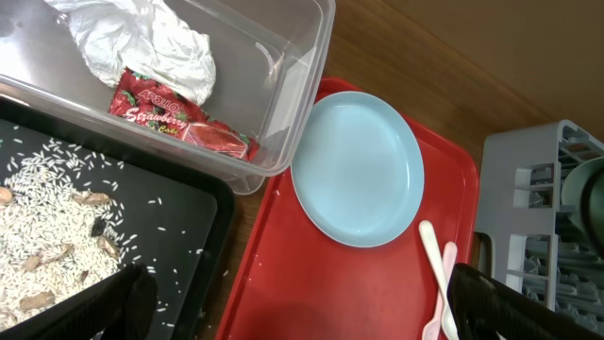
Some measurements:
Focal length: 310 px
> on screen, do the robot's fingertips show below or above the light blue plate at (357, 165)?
Below
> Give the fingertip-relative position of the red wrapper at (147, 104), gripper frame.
0.139 m to the left, 0.006 m up, 0.201 m forward
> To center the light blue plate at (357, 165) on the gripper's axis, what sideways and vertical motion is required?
0.067 m to the right, 0.089 m down
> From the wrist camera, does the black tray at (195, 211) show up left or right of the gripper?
Left
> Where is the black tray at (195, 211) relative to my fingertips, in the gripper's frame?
0.104 m to the left, 0.095 m down, 0.181 m forward
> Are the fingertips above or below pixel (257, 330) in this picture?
Above
